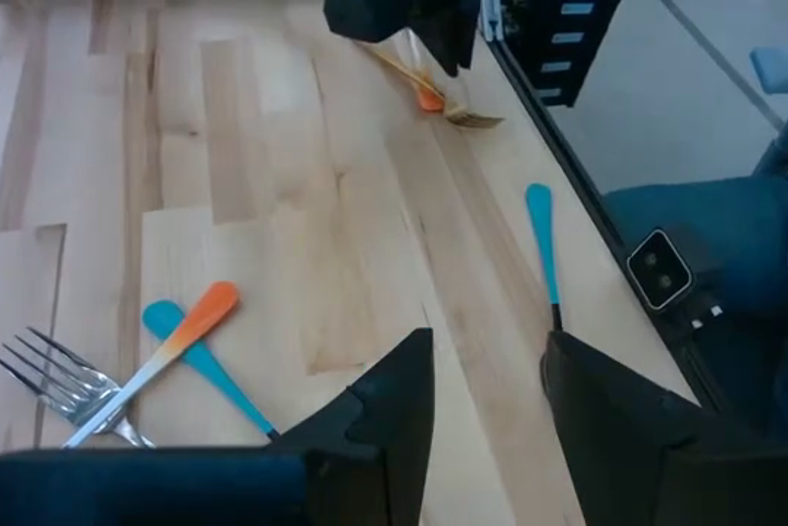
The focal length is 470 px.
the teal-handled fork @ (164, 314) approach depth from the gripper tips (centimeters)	15.5
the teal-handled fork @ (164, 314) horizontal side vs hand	left
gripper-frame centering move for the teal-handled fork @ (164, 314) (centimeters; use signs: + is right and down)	(-18.0, 6.6)
